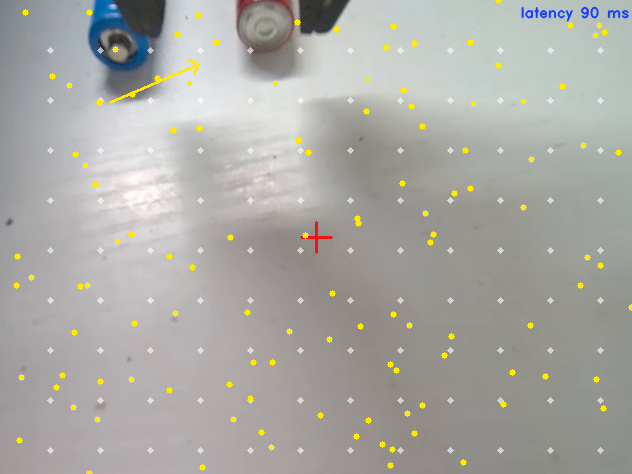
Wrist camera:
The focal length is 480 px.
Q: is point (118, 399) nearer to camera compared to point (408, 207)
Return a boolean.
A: True
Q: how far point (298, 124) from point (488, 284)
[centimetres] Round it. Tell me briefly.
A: That's roughly 5 cm.
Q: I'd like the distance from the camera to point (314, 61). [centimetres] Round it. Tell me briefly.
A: The camera is 12 cm from point (314, 61).
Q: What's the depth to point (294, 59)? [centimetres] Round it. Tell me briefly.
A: 12 cm, roughly.
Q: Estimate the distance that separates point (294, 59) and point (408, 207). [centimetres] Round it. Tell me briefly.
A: About 4 cm apart.
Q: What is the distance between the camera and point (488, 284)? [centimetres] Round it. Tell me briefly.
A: Point (488, 284) sits about 9 cm away.
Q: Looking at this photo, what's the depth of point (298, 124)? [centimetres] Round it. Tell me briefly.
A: Depth: 11 cm.
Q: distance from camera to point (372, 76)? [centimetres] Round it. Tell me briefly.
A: 12 cm.
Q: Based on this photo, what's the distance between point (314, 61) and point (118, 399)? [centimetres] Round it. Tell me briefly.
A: About 8 cm.
